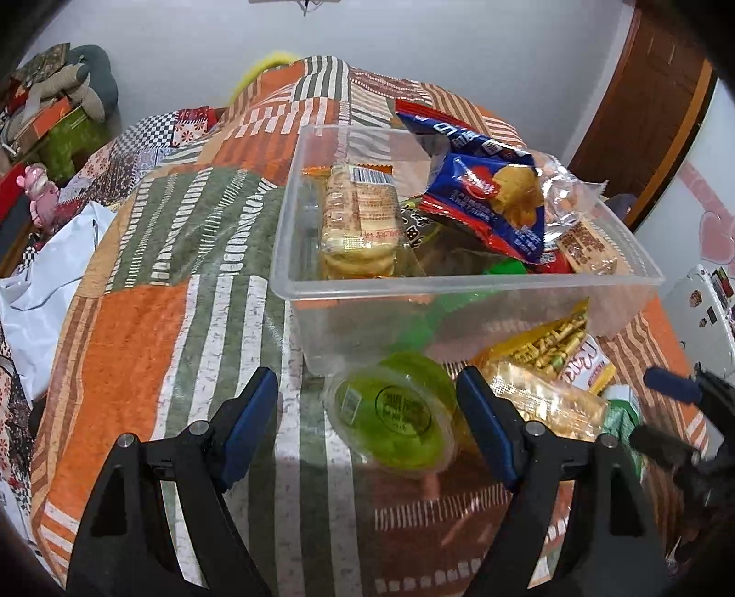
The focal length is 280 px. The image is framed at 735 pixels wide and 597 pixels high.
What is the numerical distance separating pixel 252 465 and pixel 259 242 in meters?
0.136

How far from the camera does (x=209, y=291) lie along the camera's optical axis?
6.19 inches

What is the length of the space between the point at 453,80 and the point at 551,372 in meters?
1.664

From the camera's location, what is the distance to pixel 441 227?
0.138 meters

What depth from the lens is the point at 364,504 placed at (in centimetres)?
9.9

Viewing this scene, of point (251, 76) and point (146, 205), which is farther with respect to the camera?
point (251, 76)

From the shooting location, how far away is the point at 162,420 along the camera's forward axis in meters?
0.107

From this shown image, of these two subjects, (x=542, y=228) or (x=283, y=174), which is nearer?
(x=542, y=228)

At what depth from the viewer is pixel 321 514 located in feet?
0.307

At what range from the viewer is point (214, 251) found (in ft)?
0.559

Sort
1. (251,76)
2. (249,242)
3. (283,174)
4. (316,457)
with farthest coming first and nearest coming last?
(251,76)
(283,174)
(249,242)
(316,457)

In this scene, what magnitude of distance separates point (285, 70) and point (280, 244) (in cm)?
68.1

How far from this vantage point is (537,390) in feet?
0.342

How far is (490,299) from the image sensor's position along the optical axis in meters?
0.098

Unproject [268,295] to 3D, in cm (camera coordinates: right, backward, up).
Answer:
(-6.0, -16.1, 0.0)

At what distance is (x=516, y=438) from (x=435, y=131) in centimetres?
13.5

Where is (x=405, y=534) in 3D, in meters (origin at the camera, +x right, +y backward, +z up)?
(0.016, -0.089, -0.103)

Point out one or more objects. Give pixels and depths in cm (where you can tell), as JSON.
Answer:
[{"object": "patchwork bedspread", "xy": [147, 330], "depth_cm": 14.0}, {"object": "white cloth", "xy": [41, 275]}, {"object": "clear plastic bin", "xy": [459, 287]}, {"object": "brown door", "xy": [643, 106]}, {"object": "green jelly cup", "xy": [395, 413], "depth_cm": 9.9}]
